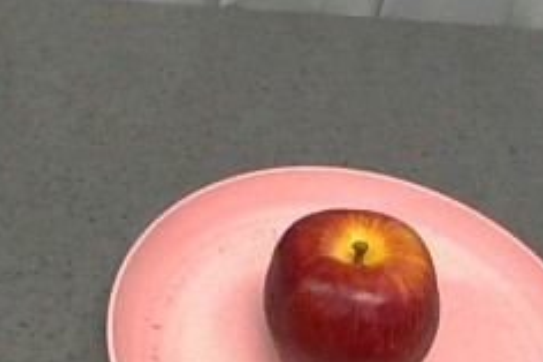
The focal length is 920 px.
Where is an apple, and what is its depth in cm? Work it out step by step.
Pixel: (350, 296)
Endpoints: (263, 305), (438, 305)
Size in pixels = 438 - 263 = 175 px
Real size ≈ 7.4 cm
Depth = focal length × real size / size in pixels = 920 × 7.4 / 175 = 38.9 cm
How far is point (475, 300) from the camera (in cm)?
46.6
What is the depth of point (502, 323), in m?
0.452
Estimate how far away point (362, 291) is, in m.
0.381
